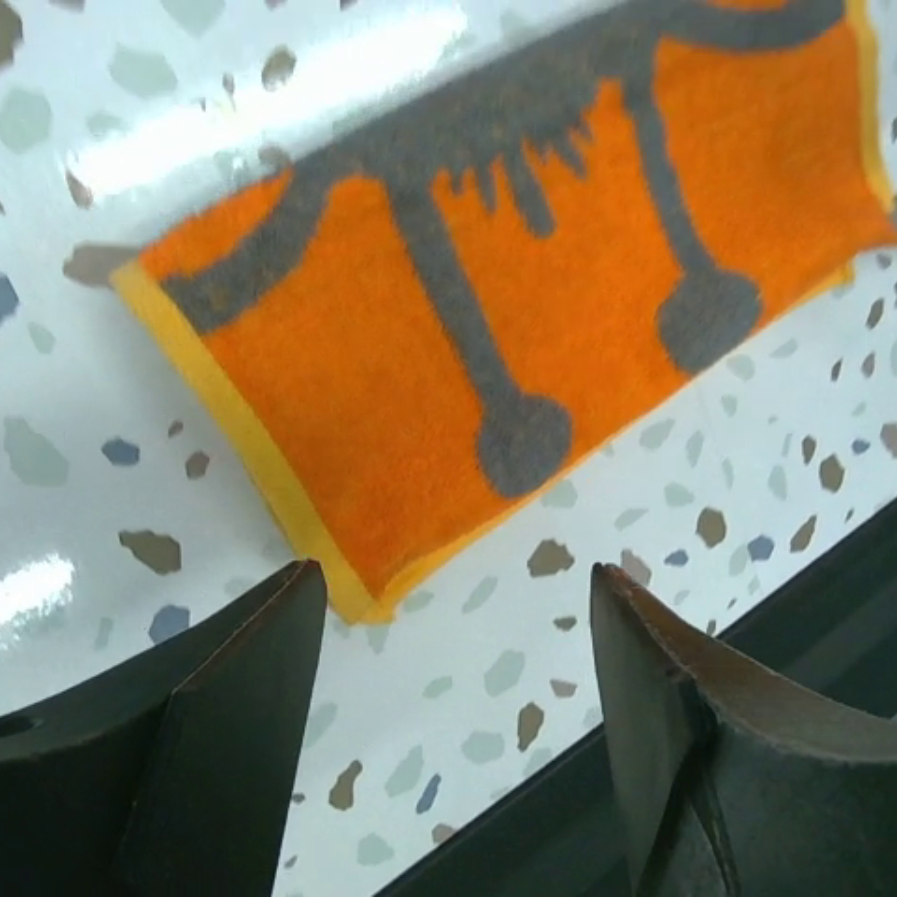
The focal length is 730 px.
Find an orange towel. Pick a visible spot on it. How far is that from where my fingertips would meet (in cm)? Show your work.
Where the fingertips would meet: at (453, 575), depth: about 14.8 cm
Orange towel: at (520, 281), depth: about 23.1 cm
Ahead = object depth - fingertip depth = 23.1 - 14.8 = 8.3 cm
Right of the fingertips: about 1.6 cm
Down from the fingertips: about -7.9 cm
Distance = sqrt(ahead^2 + right^2 + down^2) = sqrt(8.3^2 + 1.6^2 + (-7.9)^2) = 11.6 cm
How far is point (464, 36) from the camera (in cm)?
22.3
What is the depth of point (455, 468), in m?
0.227
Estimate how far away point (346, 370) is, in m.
0.210
